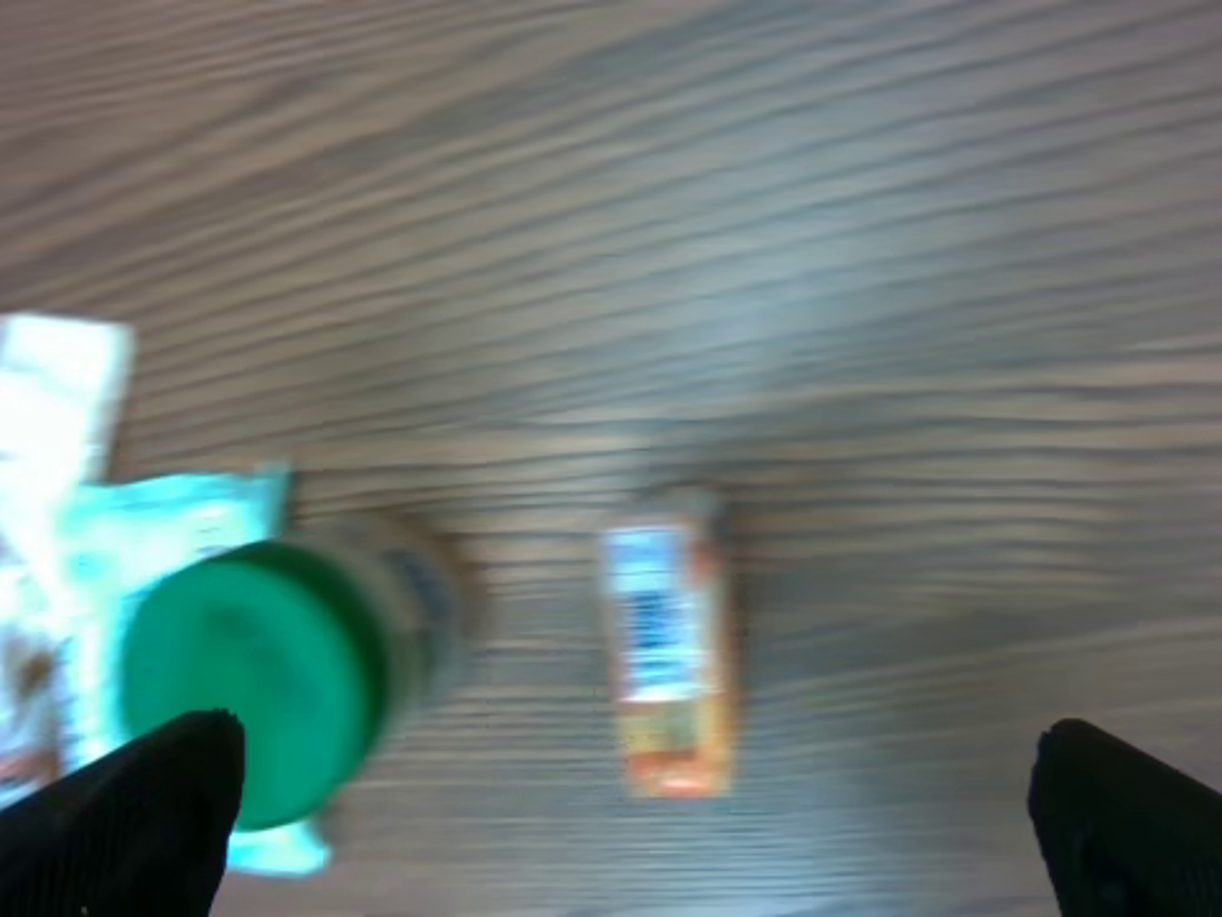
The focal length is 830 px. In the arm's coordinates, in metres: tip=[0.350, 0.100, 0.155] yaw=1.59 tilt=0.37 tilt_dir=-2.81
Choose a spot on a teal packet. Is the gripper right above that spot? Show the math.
Teal packet: at (143, 526)
Going straight down, the gripper lands at: (697, 562)
Offset right in the picture ≈ -0.183 m
Offset up in the picture ≈ -0.002 m
Picture right, in the arm's axes = (cos(yaw), sin(yaw)) = (cos(1.59), sin(1.59)) = (-0.019, 1.000)
Picture up, in the arm's axes = (-sin(yaw), cos(yaw)) = (-1.000, -0.019)
Move = offset right * picture right + offset up * picture up = -0.183 * (-0.019, 1.000) + (-0.002) * (-1.000, -0.019) = (0.005, -0.183) m
Goal = tip + move = (0.350, 0.100) + (0.005, -0.183) = (0.355, -0.083) m
Distance to move = sqrt(0.005^2 + (-0.183)^2) = 0.183 m
Lined up (within 0.02 m)? 0.183 >= 0.02, so no
